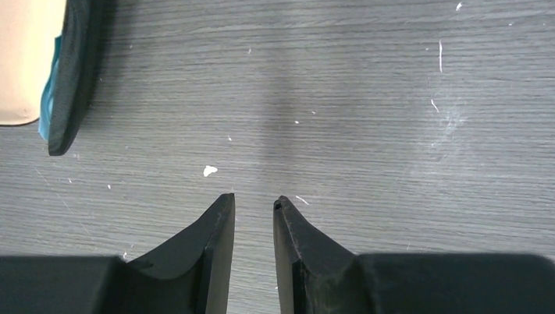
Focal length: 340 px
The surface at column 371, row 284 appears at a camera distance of 34 mm.
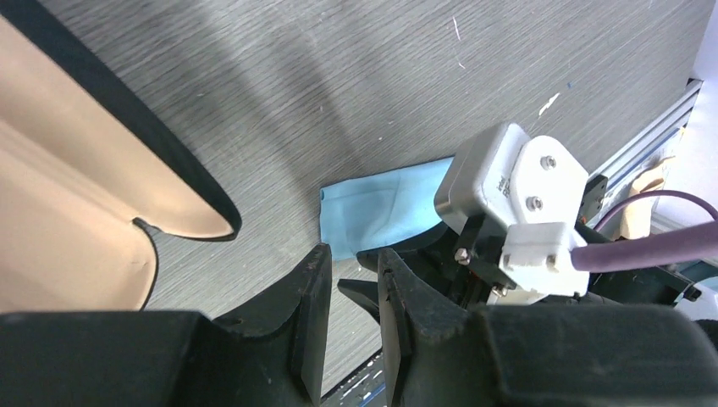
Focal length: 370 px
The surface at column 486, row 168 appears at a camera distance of 122 mm.
